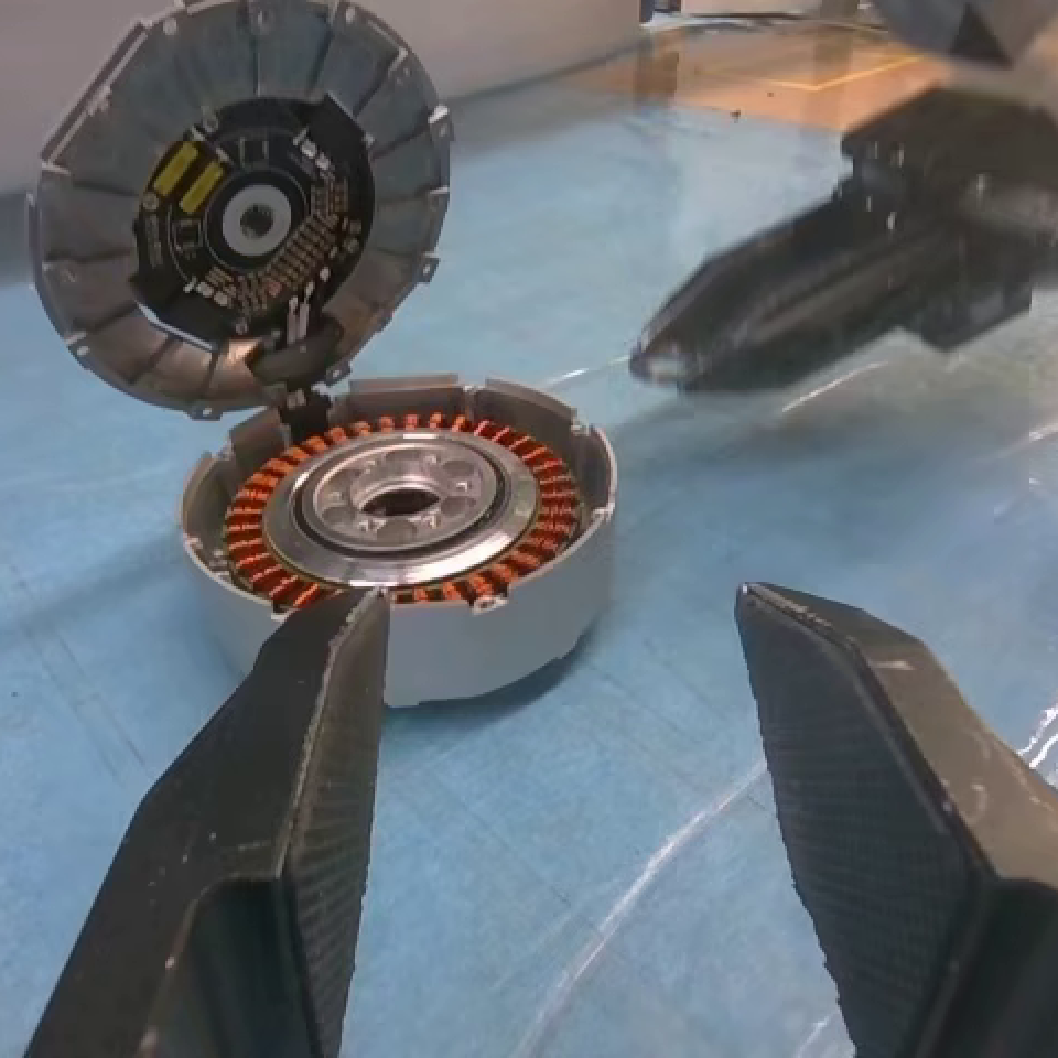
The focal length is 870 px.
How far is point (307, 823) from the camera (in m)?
0.065
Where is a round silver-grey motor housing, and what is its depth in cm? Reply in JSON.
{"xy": [457, 649], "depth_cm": 16.3}
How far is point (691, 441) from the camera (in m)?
0.260
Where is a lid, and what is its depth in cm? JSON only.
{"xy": [236, 203], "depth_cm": 17.7}
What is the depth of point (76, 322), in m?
0.171
